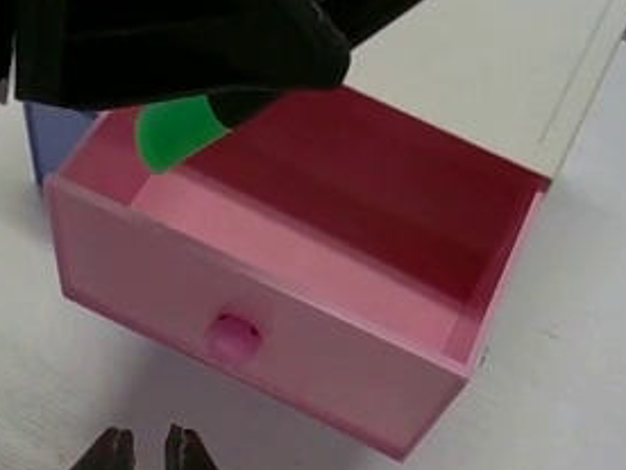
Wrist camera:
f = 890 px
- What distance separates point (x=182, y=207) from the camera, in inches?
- ~14.9in
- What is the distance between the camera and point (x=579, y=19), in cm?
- ~36.7cm
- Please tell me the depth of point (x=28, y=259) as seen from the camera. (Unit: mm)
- ~445mm
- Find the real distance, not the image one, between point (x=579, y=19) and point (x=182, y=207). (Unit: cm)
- ~17.0cm
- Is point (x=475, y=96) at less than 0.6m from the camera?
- Yes
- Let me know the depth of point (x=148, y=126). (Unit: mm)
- ~276mm
